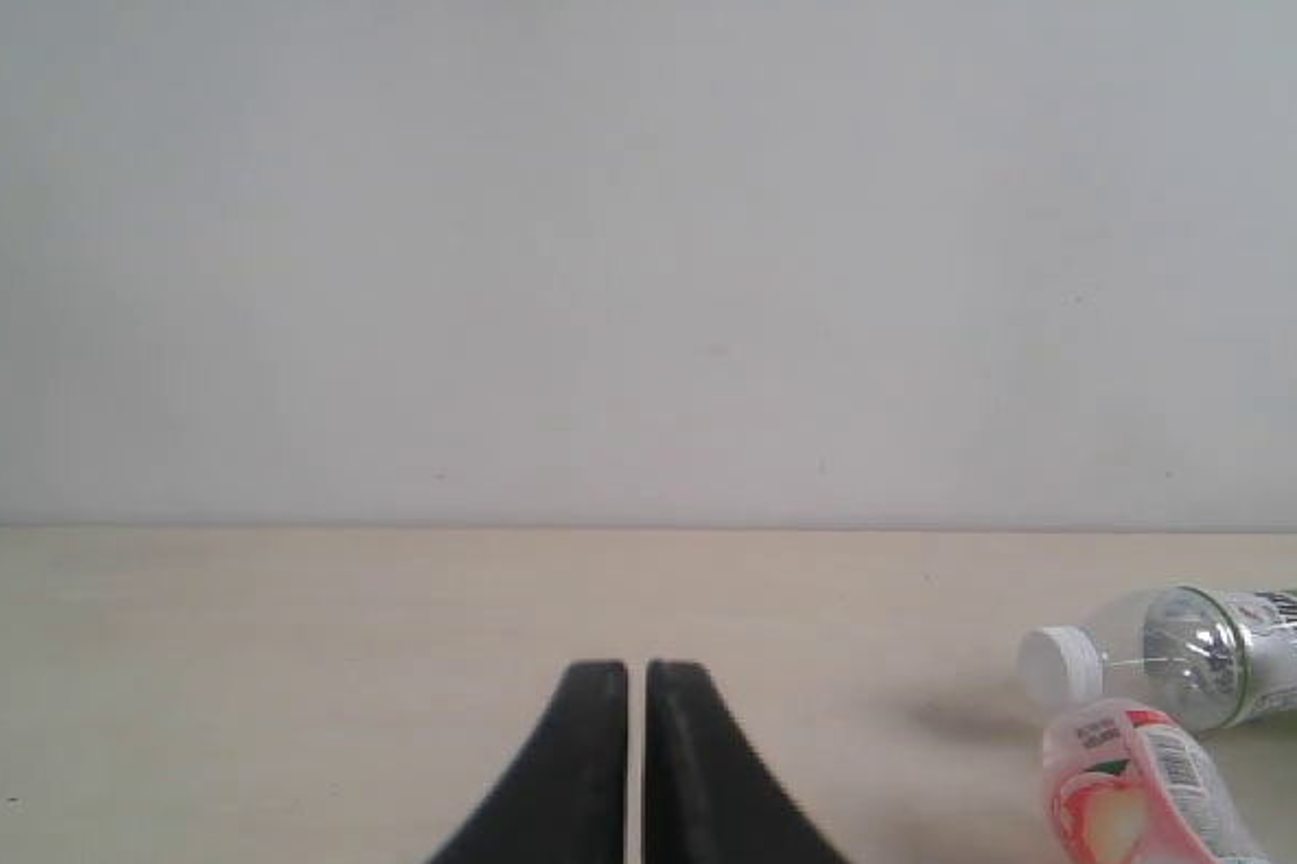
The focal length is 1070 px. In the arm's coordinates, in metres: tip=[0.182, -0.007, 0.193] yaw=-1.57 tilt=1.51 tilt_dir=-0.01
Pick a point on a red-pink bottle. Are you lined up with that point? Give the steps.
Red-pink bottle: pixel (1177, 862)
Spot straight below the gripper: below the image
Error right in the image ≈ 0.163 m
Error up in the image ≈ 0.142 m
Image right, in the arm's axes = (cos(yaw), sin(yaw)) = (cos(-1.57), sin(-1.57)) = (0.001, -1.000)
Image up, in the arm's axes = (-sin(yaw), cos(yaw)) = (1.000, 0.001)
Move = error right × image right + error up × image up = 0.163 × (0.001, -1.000) + 0.142 × (1.000, 0.001) = (0.142, -0.163) m
Target = tip + move = (0.182, -0.007) + (0.142, -0.163) = (0.324, -0.170) m
Length of the move = √(0.142² + (-0.163)²) = 0.216 m
Lined up (within 0.02 m)? 0.216 ≥ 0.02, so no
